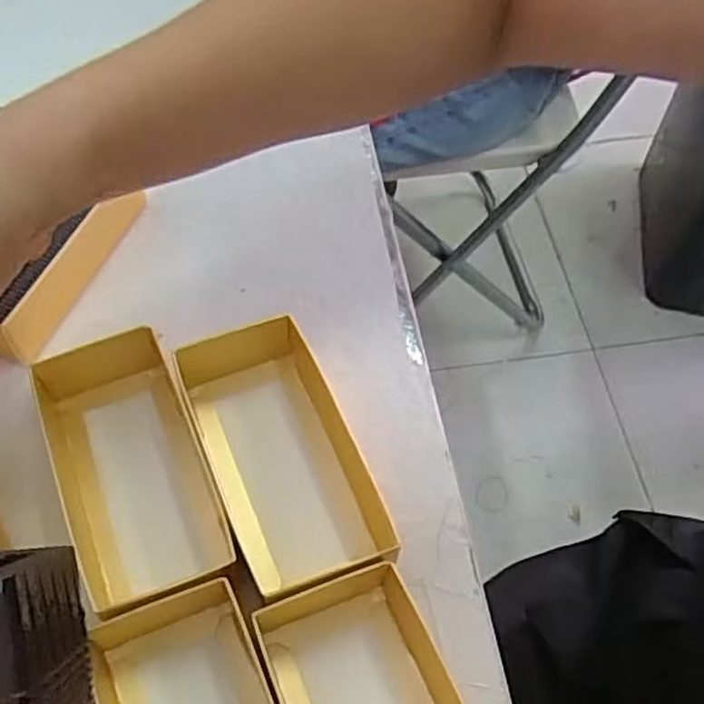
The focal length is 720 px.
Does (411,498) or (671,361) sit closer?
(411,498)

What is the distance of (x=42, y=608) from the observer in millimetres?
166

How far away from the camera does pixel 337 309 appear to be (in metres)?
0.357

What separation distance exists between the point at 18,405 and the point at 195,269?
10.7 cm

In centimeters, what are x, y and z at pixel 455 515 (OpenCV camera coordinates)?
(4.3, 7.0, 30.2)

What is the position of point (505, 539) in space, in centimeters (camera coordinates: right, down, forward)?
(21.9, 27.1, 102.6)

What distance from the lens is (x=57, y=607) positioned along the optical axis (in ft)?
0.570

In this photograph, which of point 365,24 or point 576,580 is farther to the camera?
point 576,580

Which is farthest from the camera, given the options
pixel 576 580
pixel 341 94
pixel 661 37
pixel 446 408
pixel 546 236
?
pixel 546 236

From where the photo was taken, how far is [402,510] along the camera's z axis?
301mm

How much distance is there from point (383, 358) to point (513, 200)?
24.67 inches

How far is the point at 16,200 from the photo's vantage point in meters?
0.234

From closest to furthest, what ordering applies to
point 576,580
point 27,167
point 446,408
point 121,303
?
point 27,167 < point 121,303 < point 576,580 < point 446,408

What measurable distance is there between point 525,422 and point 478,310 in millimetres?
207

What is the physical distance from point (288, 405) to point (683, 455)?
955mm

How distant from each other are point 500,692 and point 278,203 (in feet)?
0.859

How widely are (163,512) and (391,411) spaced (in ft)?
0.363

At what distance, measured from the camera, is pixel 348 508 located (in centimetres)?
29.6

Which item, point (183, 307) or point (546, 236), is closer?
point (183, 307)

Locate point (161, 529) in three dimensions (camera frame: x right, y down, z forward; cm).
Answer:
(-8.1, 7.5, 29.1)

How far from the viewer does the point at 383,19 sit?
29.4 centimetres

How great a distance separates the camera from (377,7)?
11.48 inches

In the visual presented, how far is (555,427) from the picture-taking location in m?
1.141
